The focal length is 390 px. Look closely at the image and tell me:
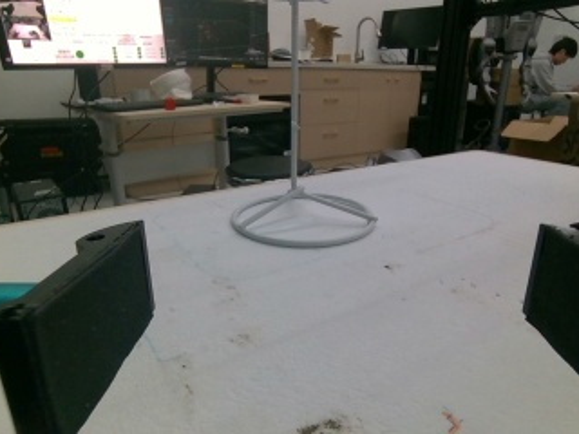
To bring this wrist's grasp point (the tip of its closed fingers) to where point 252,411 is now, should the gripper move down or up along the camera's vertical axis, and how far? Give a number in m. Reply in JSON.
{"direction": "down", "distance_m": 0.076}

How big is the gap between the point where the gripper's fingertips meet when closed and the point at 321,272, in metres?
0.18

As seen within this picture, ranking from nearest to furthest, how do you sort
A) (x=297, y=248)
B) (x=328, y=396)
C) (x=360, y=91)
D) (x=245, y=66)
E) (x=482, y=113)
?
1. (x=328, y=396)
2. (x=297, y=248)
3. (x=245, y=66)
4. (x=360, y=91)
5. (x=482, y=113)

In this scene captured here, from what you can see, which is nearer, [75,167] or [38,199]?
[38,199]

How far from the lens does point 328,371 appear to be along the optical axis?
19.1 cm

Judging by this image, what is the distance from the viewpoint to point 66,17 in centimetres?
142.2

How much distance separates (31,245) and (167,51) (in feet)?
5.30

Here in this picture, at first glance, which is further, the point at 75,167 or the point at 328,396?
the point at 75,167

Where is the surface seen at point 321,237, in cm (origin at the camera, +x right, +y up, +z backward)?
(2.8, -1.8, -34.6)

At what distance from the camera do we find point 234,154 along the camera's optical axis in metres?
2.87

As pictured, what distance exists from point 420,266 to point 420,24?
3602mm

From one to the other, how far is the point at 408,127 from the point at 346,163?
0.77 meters

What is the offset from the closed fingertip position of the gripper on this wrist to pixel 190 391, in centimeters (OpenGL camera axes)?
(-5.7, -7.2, -6.7)

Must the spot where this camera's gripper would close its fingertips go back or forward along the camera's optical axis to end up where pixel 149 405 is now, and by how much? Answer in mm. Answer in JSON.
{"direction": "forward", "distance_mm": 59}

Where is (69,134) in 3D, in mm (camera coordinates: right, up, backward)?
(-1291, 485, -2329)

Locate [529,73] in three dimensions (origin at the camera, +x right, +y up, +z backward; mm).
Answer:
(2235, 1342, -3580)

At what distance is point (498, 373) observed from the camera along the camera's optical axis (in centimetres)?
18.8

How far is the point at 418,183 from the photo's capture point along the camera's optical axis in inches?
20.02

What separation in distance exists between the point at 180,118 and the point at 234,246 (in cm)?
121.3

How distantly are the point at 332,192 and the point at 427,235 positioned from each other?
148mm

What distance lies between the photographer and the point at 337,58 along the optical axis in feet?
10.26

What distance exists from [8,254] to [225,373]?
23.3 cm

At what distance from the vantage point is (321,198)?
43.5 cm

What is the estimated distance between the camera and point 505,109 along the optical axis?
11.872 ft

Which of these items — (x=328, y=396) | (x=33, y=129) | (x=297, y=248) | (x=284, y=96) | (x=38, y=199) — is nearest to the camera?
(x=328, y=396)

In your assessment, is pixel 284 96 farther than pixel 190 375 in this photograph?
Yes

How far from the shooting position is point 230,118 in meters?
2.61
